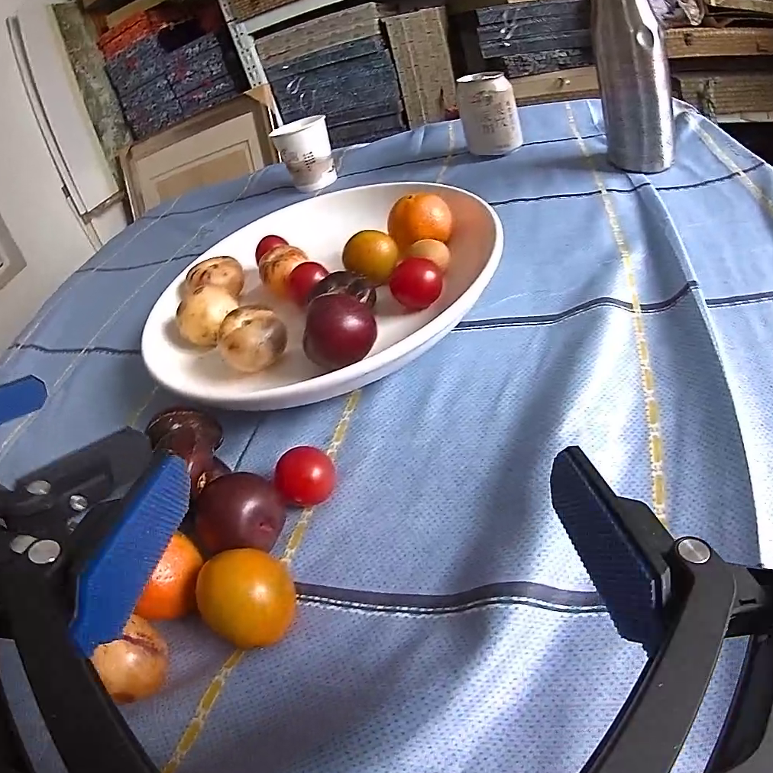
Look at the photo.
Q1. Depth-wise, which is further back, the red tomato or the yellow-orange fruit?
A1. The red tomato

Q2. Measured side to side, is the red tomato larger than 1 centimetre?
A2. Yes

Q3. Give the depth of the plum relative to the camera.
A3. 17.0 centimetres

